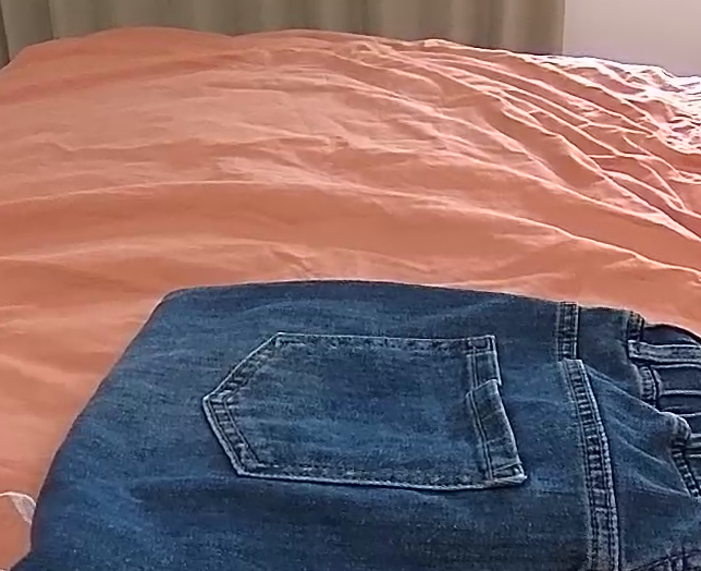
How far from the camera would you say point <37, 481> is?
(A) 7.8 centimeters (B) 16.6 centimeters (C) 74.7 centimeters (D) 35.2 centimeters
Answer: D
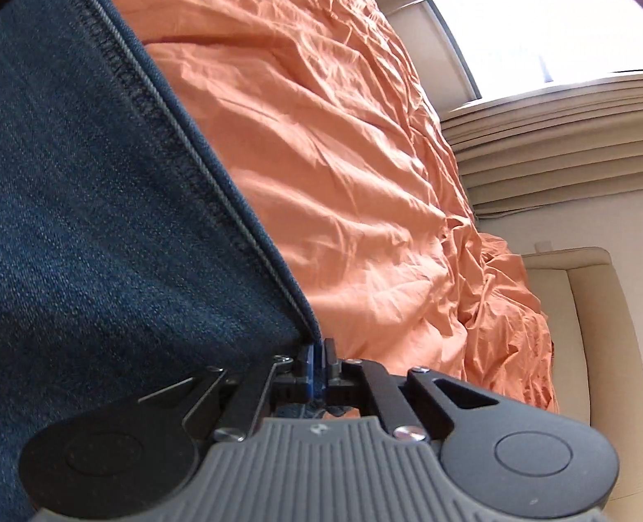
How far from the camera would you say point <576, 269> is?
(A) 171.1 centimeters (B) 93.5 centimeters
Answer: B
